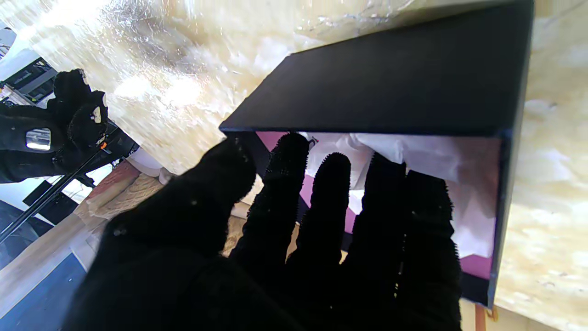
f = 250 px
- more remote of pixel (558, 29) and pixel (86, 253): pixel (86, 253)
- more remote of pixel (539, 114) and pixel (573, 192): pixel (573, 192)
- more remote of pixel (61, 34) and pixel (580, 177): pixel (61, 34)
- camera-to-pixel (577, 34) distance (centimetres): 9.3
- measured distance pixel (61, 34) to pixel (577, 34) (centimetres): 57.8
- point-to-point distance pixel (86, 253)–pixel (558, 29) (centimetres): 88.2
